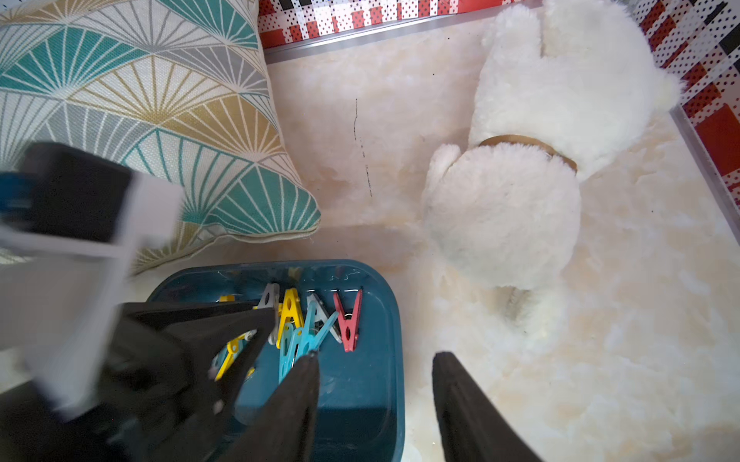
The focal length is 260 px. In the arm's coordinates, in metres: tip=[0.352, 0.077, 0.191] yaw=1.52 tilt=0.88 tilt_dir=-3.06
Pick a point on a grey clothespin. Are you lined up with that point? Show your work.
Grey clothespin: at (322, 316)
Going straight down, the gripper lands at: (396, 360)
Offset right in the image: about -0.080 m
Offset up in the image: about 0.035 m
Image right, in the arm's axes = (cos(yaw), sin(yaw)) = (cos(1.52), sin(1.52)) = (0.051, 0.999)
Image up, in the arm's axes = (-sin(yaw), cos(yaw)) = (-0.999, 0.051)
Move = offset right * image right + offset up * image up = -0.080 * (0.051, 0.999) + 0.035 * (-0.999, 0.051) = (-0.039, -0.078) m
New position = tip + move = (0.352, 0.077) + (-0.039, -0.078) = (0.313, -0.001) m
Distance to move = sqrt((-0.039)^2 + (-0.078)^2) = 0.087 m
Lined up (within 0.02 m)? 0.087 >= 0.02, so no
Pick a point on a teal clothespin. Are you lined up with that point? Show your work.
Teal clothespin: at (304, 342)
Going straight down, the gripper lands at: (396, 360)
Offset right in the image: about -0.093 m
Offset up in the image: about 0.012 m
Image right, in the arm's axes = (cos(yaw), sin(yaw)) = (cos(1.52), sin(1.52)) = (0.051, 0.999)
Image up, in the arm's axes = (-sin(yaw), cos(yaw)) = (-0.999, 0.051)
Move = offset right * image right + offset up * image up = -0.093 * (0.051, 0.999) + 0.012 * (-0.999, 0.051) = (-0.017, -0.092) m
New position = tip + move = (0.352, 0.077) + (-0.017, -0.092) = (0.335, -0.015) m
Distance to move = sqrt((-0.017)^2 + (-0.092)^2) = 0.094 m
Lined up (within 0.02 m)? 0.094 >= 0.02, so no
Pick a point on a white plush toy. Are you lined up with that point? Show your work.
White plush toy: at (574, 87)
Going straight down, the gripper lands at: (396, 360)
Offset right in the image: about 0.147 m
Offset up in the image: about 0.185 m
Image right, in the arm's axes = (cos(yaw), sin(yaw)) = (cos(1.52), sin(1.52)) = (0.051, 0.999)
Image up, in the arm's axes = (-sin(yaw), cos(yaw)) = (-0.999, 0.051)
Move = offset right * image right + offset up * image up = 0.147 * (0.051, 0.999) + 0.185 * (-0.999, 0.051) = (-0.177, 0.156) m
New position = tip + move = (0.352, 0.077) + (-0.177, 0.156) = (0.175, 0.233) m
Distance to move = sqrt((-0.177)^2 + 0.156^2) = 0.236 m
Lined up (within 0.02 m)? 0.236 >= 0.02, so no
